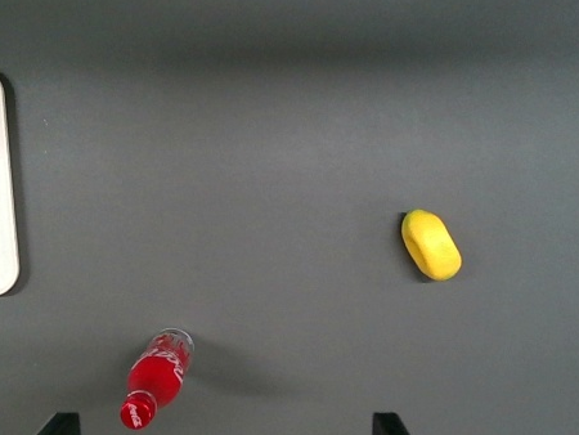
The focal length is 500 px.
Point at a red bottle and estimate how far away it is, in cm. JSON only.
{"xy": [156, 377], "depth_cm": 46.8}
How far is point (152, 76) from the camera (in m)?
0.570
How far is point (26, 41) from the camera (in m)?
0.565
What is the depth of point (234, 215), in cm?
58.8
